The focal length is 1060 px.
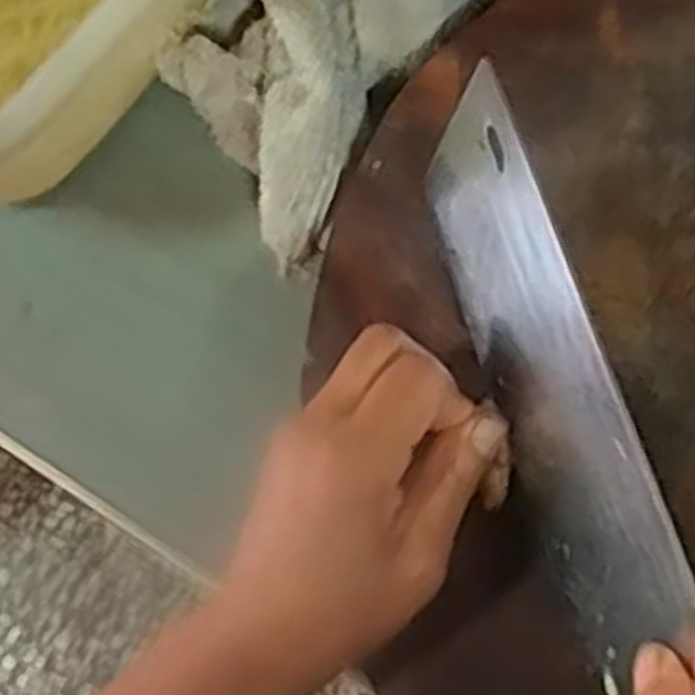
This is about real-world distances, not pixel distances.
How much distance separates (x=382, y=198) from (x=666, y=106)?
13.3 cm

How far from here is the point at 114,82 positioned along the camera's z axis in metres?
0.44

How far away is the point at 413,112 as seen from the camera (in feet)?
1.47

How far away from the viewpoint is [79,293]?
488 millimetres

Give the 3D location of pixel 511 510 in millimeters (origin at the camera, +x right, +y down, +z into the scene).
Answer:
(61, 59, 395)

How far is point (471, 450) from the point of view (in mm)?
375

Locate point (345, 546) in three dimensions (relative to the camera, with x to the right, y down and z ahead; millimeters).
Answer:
(1, 63, 355)

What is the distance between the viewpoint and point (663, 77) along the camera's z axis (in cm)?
45.0

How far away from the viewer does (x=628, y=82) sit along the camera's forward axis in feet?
1.48

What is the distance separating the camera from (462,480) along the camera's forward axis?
373 millimetres

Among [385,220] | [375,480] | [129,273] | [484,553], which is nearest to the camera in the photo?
[375,480]

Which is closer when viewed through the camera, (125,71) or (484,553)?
(484,553)

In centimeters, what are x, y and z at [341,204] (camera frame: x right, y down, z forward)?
(-0.2, -6.0, 44.8)

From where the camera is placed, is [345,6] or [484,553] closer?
[484,553]

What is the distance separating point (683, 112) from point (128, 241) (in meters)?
0.25

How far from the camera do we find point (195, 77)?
468mm

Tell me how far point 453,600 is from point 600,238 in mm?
154

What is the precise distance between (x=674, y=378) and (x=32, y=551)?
3.153 feet

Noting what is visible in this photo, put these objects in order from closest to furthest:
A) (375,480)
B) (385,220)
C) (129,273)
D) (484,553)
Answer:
(375,480)
(484,553)
(385,220)
(129,273)

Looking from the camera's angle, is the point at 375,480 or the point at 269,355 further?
the point at 269,355

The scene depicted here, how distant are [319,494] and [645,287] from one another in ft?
0.54

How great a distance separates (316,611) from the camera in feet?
1.16

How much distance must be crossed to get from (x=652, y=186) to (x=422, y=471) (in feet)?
0.54
